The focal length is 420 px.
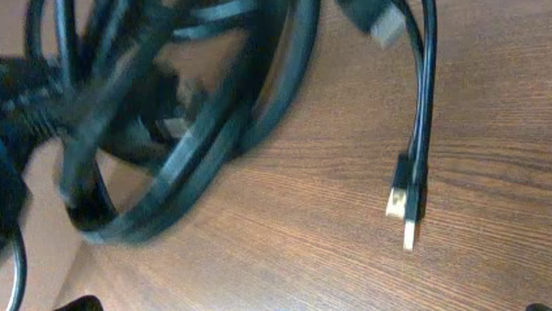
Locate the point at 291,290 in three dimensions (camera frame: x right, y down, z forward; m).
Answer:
(0.014, 0.118, 0.366)

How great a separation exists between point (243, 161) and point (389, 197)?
0.782 feet

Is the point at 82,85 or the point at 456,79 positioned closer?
the point at 82,85

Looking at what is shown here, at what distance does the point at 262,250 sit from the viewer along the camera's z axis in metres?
0.419

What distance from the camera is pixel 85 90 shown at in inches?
5.50

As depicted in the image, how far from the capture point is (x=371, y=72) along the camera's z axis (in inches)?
15.76

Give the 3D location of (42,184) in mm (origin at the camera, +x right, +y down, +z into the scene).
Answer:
(-438, 56, 842)

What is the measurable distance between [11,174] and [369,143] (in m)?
0.271

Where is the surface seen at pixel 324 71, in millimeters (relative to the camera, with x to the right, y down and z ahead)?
(54, -92, 463)

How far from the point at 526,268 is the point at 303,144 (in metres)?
0.253

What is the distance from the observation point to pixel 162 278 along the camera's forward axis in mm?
557

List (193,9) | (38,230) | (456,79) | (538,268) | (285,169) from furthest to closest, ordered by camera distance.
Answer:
(38,230), (285,169), (456,79), (538,268), (193,9)

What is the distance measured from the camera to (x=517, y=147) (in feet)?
0.846

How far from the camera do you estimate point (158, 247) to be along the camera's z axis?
0.604 m

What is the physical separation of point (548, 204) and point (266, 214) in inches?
10.60

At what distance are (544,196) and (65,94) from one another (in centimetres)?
24.5

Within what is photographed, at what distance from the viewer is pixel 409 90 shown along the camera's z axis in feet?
1.155

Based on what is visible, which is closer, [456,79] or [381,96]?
[456,79]

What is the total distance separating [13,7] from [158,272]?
571 mm

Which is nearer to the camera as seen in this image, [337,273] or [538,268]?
[538,268]

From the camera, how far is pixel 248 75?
0.373 ft

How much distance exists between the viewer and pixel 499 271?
23.6cm

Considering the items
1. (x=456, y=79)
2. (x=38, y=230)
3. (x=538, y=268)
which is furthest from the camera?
(x=38, y=230)
